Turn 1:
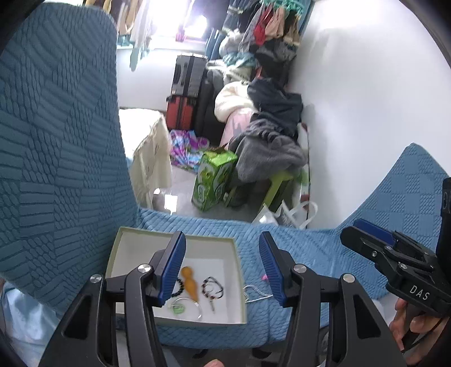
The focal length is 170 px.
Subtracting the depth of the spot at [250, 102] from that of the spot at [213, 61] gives forty centimetres.
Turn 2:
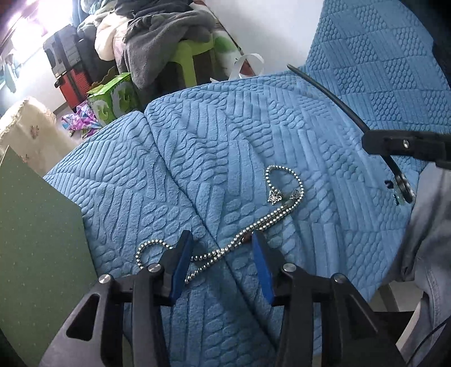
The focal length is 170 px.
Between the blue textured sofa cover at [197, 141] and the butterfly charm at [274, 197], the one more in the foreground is the butterfly charm.
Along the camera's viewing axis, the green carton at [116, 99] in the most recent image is fifty centimetres out.
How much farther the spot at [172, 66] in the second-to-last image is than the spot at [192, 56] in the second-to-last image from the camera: fifty-one centimetres.
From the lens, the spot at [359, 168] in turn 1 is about fifty-nine centimetres away.
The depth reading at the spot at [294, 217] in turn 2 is fourteen centimetres.
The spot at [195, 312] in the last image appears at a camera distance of ten centimetres.
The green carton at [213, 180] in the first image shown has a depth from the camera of ninety-two centimetres.
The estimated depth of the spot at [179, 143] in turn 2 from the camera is eighteen centimetres.
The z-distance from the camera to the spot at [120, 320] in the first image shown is twenty-two centimetres.
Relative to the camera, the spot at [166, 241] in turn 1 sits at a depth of thirty-four centimetres.
